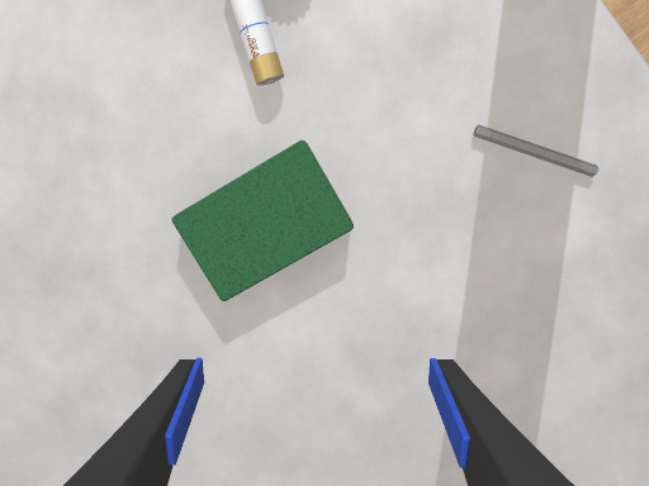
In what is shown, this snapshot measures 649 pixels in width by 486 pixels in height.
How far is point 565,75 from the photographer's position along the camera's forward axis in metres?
0.30

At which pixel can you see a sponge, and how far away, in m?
[263,220], 0.293 m

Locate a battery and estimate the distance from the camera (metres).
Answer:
(254, 25), 0.280 metres

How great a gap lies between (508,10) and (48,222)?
0.33 m

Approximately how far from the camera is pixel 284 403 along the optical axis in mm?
342

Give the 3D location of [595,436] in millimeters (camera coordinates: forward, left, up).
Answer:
(347, -186, -133)

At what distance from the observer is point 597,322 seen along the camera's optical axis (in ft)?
1.09

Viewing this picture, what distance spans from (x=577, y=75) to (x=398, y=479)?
0.973 feet

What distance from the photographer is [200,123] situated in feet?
1.01

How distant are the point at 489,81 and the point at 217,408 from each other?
287 mm

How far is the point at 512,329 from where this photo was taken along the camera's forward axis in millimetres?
333

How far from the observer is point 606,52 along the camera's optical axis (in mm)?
302

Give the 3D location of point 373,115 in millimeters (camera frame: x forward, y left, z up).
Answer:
(307, -31, 82)

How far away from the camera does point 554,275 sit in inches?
12.86

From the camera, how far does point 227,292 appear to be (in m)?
0.30

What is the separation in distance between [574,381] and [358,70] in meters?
0.26
